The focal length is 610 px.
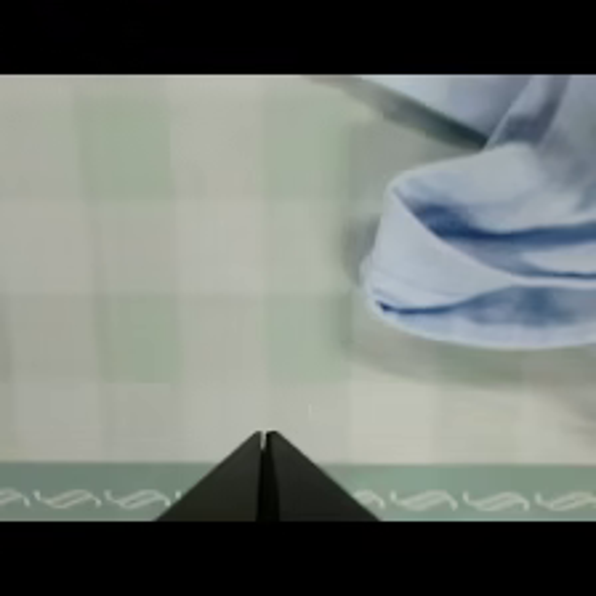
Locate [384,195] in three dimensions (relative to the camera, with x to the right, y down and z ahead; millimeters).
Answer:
(55, -59, 266)

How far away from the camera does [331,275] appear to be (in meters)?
0.275

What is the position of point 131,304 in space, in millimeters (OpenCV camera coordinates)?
(-58, -12, 279)

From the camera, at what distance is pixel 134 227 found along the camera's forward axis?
26.9 centimetres

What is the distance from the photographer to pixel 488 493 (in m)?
0.305

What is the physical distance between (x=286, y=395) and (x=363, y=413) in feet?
0.127

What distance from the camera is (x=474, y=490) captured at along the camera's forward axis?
30.5cm

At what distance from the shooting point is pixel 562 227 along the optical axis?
265mm

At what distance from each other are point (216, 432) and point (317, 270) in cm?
9.3

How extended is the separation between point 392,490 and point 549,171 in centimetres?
16.5

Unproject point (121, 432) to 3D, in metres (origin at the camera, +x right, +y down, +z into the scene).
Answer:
(-0.067, 0.049, 0.298)

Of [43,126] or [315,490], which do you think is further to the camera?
[43,126]

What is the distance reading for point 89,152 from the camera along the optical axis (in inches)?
10.19

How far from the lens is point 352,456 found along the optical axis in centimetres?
30.1

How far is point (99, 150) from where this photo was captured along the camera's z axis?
10.17 inches

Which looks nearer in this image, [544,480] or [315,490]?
[315,490]

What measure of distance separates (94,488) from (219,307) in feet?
0.372

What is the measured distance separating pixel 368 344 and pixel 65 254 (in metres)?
0.144

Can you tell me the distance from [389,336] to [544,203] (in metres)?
0.087

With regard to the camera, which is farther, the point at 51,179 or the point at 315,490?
the point at 51,179

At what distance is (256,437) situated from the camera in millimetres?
189
